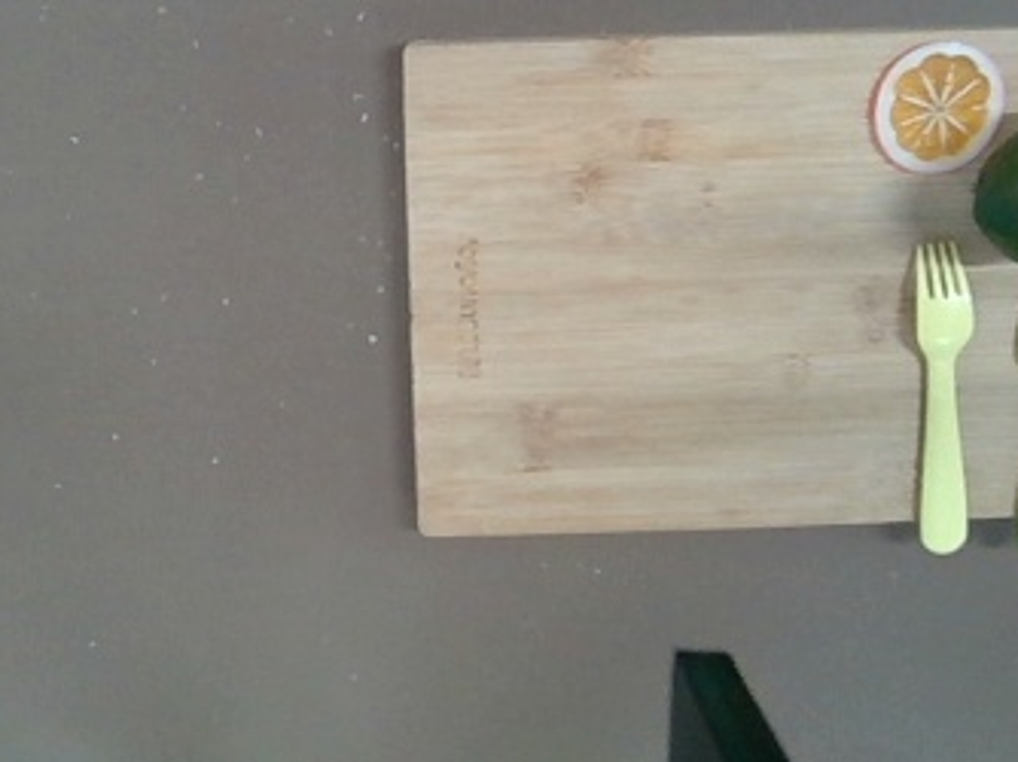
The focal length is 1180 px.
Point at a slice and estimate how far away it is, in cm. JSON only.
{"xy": [937, 99], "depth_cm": 50.9}
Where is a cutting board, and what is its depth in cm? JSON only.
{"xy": [665, 230], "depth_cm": 53.0}
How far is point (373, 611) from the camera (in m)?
0.603
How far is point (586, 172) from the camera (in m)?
0.523
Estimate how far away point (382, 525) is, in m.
0.589
